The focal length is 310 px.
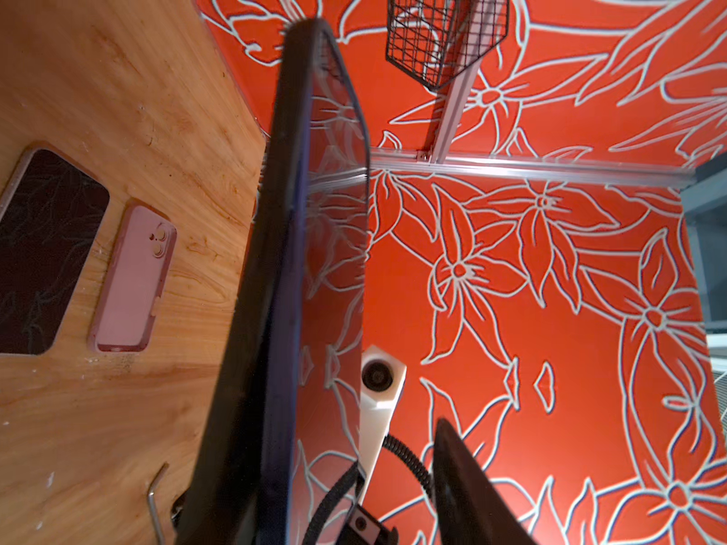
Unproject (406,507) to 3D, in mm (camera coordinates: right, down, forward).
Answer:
(79, 407, 585)

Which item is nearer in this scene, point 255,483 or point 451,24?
point 255,483

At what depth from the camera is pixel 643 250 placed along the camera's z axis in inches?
26.30

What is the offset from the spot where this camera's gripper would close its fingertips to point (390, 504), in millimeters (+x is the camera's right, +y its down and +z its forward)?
(54, 357, 492)

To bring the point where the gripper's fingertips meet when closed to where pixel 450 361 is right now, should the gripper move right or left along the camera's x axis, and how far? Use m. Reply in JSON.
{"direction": "right", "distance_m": 0.180}

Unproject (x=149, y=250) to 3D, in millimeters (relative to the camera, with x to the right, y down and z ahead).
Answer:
(-253, -24, 352)

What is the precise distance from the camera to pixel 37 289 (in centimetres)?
23.7

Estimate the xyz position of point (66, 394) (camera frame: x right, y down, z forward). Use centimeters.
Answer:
(-27.3, 10.4, 27.6)

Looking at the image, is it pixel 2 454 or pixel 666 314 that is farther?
pixel 666 314

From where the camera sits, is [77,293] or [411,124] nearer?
[77,293]

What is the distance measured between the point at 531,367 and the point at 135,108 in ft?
2.434

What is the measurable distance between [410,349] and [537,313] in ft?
0.892

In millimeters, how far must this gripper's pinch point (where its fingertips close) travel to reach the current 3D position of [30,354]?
297

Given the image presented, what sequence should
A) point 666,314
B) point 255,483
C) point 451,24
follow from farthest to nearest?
1. point 666,314
2. point 451,24
3. point 255,483

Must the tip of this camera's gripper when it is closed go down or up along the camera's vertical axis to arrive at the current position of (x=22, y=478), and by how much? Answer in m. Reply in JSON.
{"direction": "down", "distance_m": 0.109}

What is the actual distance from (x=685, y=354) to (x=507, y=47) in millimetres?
644

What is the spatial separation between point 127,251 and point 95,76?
15.8cm

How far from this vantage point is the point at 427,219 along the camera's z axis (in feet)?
2.300

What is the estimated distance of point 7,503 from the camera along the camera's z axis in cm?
23.8

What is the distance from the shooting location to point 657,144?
614 mm

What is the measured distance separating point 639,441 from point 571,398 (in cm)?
12.8

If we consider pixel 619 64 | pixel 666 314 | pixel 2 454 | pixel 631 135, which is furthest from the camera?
pixel 666 314

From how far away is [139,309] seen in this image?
34.6 cm

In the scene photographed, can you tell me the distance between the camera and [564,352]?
24.82 inches

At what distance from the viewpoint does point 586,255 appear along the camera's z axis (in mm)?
670

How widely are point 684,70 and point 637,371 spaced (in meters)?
0.491

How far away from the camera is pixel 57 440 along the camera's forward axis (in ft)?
0.891
